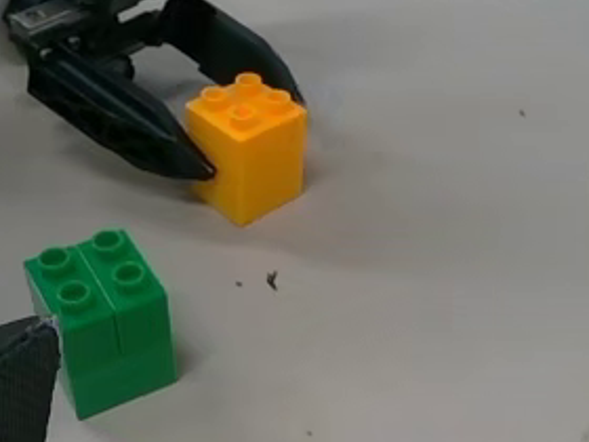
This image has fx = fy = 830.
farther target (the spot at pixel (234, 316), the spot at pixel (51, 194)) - The spot at pixel (51, 194)
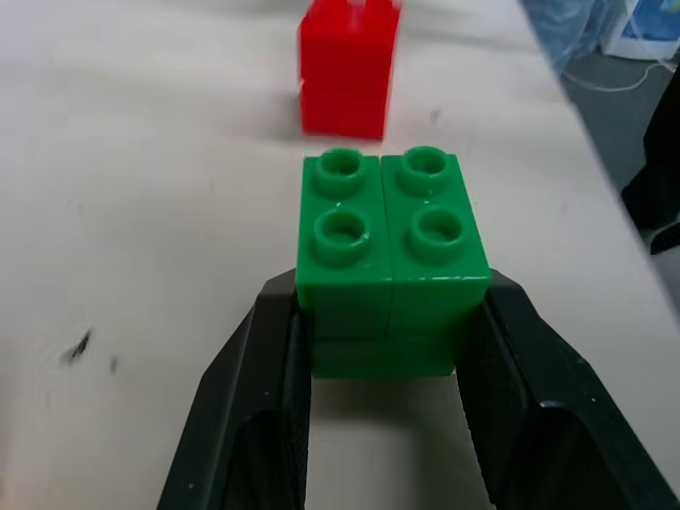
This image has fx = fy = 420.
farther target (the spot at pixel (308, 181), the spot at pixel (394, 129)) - The spot at pixel (394, 129)
